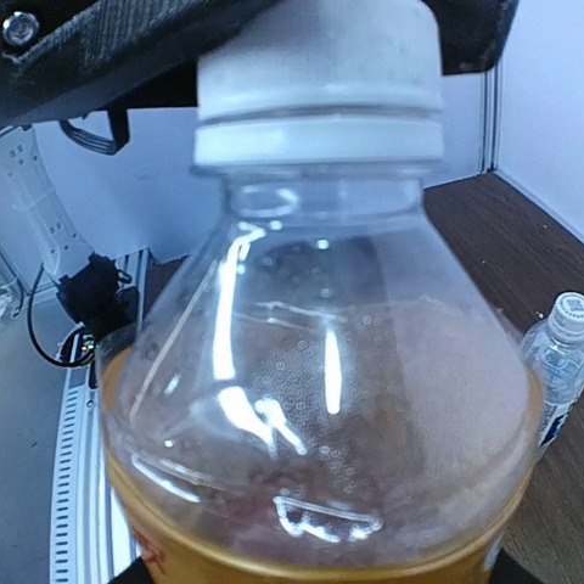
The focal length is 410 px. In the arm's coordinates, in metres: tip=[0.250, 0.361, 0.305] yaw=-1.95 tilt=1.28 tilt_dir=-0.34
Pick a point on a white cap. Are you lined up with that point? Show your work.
White cap: pixel (570, 321)
Spot straight below the gripper: below the image
Gap right in the image ≈ 0.155 m
Gap up in the image ≈ 0.131 m
Image right, in the arm's axes = (cos(yaw), sin(yaw)) = (cos(-1.95), sin(-1.95)) = (-0.370, -0.929)
Image up, in the arm's axes = (-sin(yaw), cos(yaw)) = (0.929, -0.370)
Move = gap right · image right + gap up · image up = 0.155 · (-0.370, -0.929) + 0.131 · (0.929, -0.370) = (0.064, -0.192) m
New position = tip + move = (0.250, 0.361) + (0.064, -0.192) = (0.314, 0.169) m
Distance to move = √(0.064² + (-0.192)²) = 0.202 m
Lined up (within 0.02 m)? 0.202 ≥ 0.02, so no
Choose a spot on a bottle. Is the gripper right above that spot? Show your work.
Bottle: pixel (559, 349)
Spot straight below the gripper: below the image
Gap right in the image ≈ 0.155 m
Gap up in the image ≈ 0.131 m
Image right, in the arm's axes = (cos(yaw), sin(yaw)) = (cos(-1.95), sin(-1.95)) = (-0.370, -0.929)
Image up, in the arm's axes = (-sin(yaw), cos(yaw)) = (0.929, -0.370)
Move = gap right · image right + gap up · image up = 0.155 · (-0.370, -0.929) + 0.131 · (0.929, -0.370) = (0.064, -0.192) m
New position = tip + move = (0.250, 0.361) + (0.064, -0.192) = (0.314, 0.169) m
Distance to move = √(0.064² + (-0.192)²) = 0.202 m
Lined up (within 0.02 m)? 0.202 ≥ 0.02, so no
